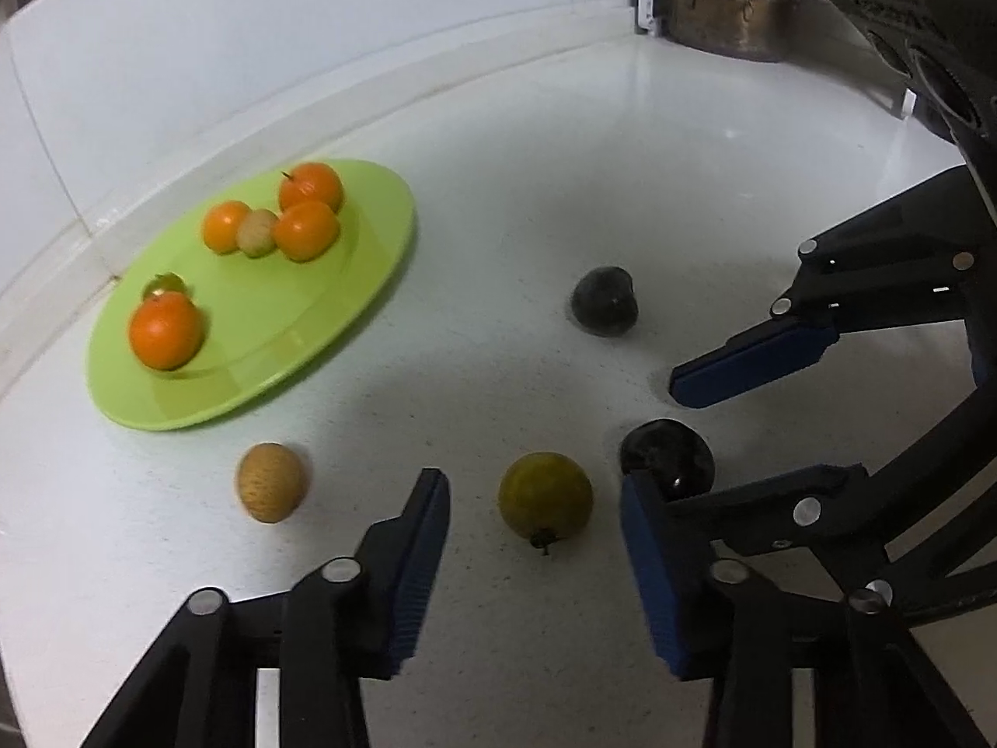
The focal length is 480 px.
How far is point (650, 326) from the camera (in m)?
0.200
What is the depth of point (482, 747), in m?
0.102
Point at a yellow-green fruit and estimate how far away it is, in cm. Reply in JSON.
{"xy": [545, 495], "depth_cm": 13.0}
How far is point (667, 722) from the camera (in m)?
0.103
